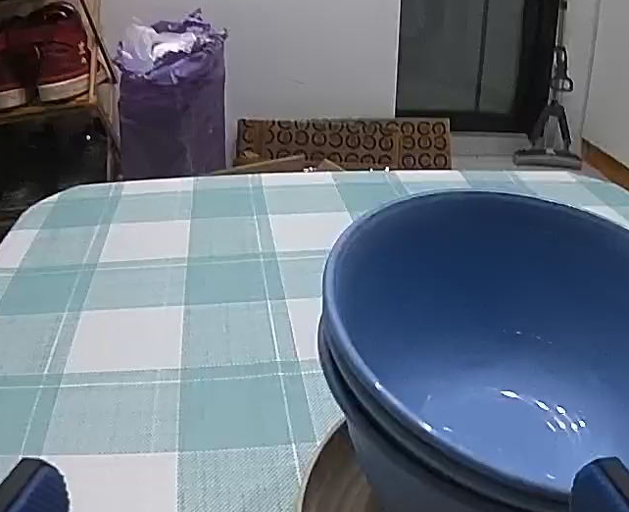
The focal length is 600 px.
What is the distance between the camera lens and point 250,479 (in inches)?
11.26

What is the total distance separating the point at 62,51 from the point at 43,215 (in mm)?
550

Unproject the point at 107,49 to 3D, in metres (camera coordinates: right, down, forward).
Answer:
(-0.415, -0.418, 1.111)

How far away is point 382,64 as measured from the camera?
1329 mm

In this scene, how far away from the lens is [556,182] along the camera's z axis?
67.5cm

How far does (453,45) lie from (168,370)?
6.263ft

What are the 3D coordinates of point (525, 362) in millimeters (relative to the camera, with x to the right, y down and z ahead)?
(99, 49, 267)

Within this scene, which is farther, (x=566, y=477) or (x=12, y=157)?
(x=12, y=157)

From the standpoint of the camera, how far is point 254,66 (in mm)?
1286

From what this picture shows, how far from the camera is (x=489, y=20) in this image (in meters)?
1.955

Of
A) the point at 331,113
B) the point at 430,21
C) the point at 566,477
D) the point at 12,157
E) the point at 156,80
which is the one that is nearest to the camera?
the point at 566,477

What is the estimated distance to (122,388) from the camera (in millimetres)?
344

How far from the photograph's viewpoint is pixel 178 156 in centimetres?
102.8

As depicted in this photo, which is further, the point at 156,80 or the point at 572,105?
the point at 572,105

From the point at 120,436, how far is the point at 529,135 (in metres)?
2.087

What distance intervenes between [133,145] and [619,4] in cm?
172.5

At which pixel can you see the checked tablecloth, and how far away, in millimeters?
[149, 342], 386 millimeters

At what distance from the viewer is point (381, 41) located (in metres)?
1.301
